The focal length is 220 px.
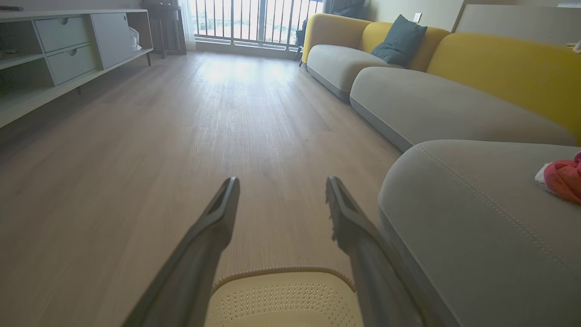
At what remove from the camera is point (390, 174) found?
25.81 inches

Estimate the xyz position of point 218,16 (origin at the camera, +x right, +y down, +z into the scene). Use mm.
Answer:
(-942, -1867, 2926)

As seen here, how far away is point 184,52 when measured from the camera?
260.3cm

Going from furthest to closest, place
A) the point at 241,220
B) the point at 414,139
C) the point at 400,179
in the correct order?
1. the point at 414,139
2. the point at 241,220
3. the point at 400,179

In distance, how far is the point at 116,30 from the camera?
1364mm

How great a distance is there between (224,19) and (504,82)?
3088 mm

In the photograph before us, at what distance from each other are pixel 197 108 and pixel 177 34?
1.687m

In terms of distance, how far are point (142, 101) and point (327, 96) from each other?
4.462 ft

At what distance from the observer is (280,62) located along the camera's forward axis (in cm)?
290.9

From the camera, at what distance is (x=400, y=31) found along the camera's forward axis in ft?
5.780

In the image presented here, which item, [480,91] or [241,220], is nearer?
[241,220]

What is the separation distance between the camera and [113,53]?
4.371ft

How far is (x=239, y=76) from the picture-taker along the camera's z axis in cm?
211.2

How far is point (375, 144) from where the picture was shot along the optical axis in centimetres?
127.7

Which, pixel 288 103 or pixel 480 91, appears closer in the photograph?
pixel 480 91

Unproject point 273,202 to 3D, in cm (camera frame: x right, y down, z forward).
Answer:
(-5.3, 16.4, 79.0)

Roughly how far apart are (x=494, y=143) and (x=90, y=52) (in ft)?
5.906

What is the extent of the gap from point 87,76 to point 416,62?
6.973ft

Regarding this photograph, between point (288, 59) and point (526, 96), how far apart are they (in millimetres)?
2692

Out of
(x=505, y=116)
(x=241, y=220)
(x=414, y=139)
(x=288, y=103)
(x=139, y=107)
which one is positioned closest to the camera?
(x=241, y=220)

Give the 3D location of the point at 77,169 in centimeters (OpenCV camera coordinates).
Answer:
(-78.2, 4.8, 79.5)

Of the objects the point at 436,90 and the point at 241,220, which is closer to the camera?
the point at 241,220

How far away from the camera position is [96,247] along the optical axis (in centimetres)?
57.0
